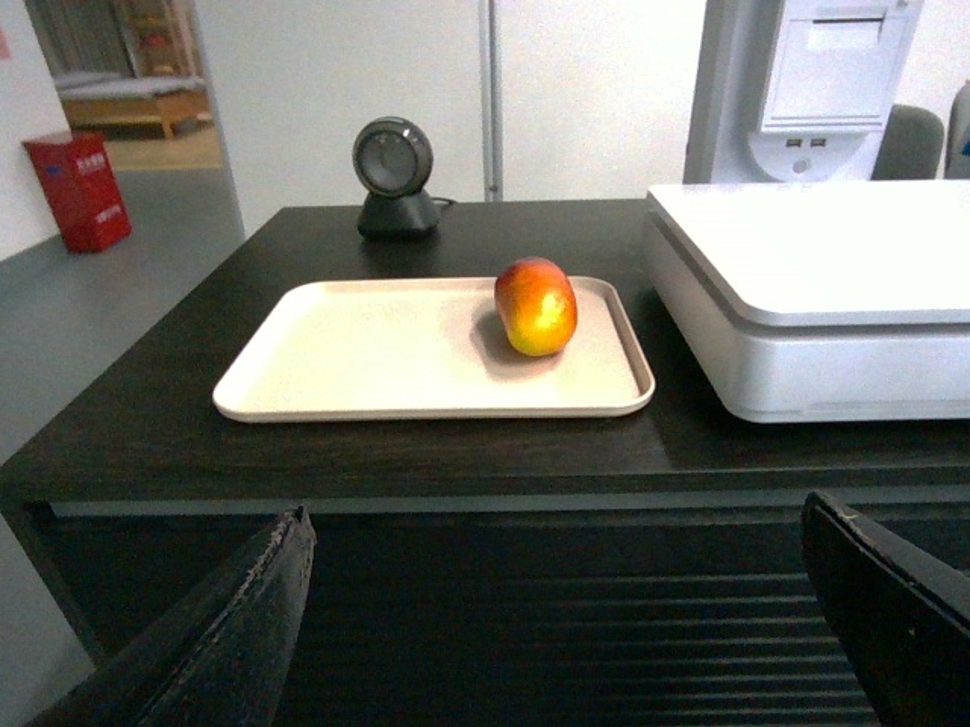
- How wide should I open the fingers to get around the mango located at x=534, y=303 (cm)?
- roughly 5.9 centimeters
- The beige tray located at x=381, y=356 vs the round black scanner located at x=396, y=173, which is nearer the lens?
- The beige tray.
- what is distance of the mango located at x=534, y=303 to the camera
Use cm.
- 44.2 centimeters, roughly.
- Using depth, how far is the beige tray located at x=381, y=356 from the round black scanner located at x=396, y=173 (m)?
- 0.318 meters
